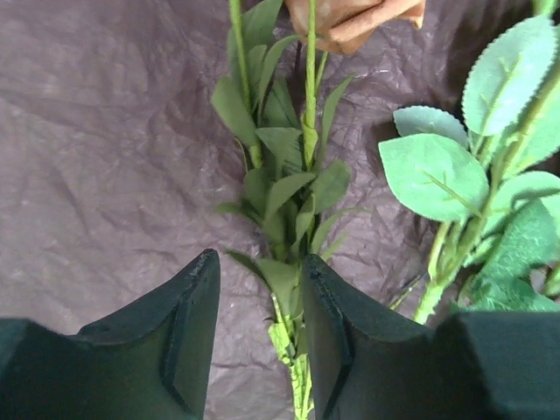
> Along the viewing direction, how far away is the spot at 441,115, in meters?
Around 0.142 meters.
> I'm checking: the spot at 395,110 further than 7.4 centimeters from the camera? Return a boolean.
true
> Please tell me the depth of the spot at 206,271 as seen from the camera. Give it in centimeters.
It's about 11.6 centimeters away.
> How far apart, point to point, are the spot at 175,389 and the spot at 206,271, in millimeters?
My estimate is 46 millimeters.
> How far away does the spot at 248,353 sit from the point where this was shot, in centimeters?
About 20.5 centimeters from the camera.
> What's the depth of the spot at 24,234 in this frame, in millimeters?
156 millimeters, roughly.
